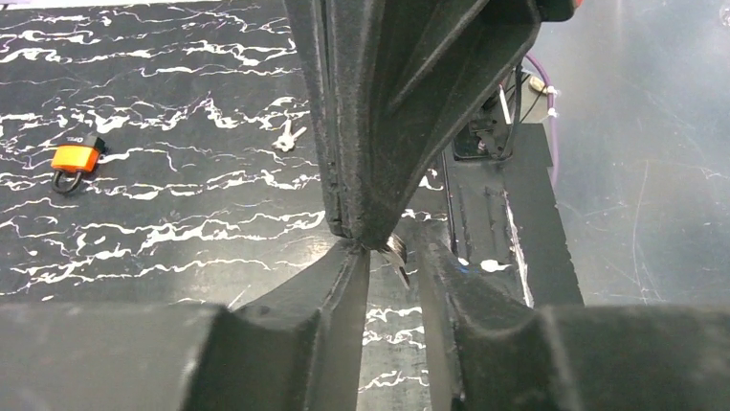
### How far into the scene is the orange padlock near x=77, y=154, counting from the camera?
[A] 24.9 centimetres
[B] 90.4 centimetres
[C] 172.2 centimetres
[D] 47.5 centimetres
[D]

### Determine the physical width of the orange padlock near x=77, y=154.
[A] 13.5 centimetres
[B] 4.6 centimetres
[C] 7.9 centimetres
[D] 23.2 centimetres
[B]

